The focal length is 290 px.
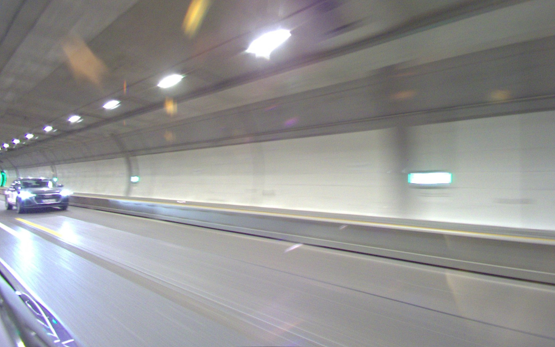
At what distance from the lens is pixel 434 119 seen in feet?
29.0

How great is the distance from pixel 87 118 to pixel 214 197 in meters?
8.98

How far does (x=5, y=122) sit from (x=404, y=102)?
2418 cm

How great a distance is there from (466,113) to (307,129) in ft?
17.4

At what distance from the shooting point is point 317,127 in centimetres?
1131

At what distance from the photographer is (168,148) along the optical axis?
59.2 feet

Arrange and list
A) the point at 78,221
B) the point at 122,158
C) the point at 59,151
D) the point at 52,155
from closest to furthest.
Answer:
the point at 78,221
the point at 122,158
the point at 59,151
the point at 52,155

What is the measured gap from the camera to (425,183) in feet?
30.4

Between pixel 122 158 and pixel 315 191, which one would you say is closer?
pixel 315 191

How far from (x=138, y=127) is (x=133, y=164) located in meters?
4.14

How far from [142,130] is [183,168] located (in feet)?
13.1

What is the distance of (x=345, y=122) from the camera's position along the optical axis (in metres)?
10.6

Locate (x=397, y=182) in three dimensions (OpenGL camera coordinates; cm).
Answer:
(404, -30, -977)

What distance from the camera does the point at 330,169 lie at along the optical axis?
1136 cm

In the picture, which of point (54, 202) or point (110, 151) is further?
point (110, 151)

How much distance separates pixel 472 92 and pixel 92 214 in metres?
14.3

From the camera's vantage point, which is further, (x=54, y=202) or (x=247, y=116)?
(x=54, y=202)

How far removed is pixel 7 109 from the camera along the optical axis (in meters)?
15.4

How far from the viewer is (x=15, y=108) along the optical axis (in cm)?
1534

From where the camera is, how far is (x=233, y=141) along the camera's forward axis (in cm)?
1440

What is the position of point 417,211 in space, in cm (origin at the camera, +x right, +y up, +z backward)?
(445, -115, -923)

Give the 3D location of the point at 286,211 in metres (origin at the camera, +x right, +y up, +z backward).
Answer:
(0.36, -1.48, -11.71)

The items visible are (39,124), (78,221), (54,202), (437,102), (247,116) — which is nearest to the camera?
(437,102)
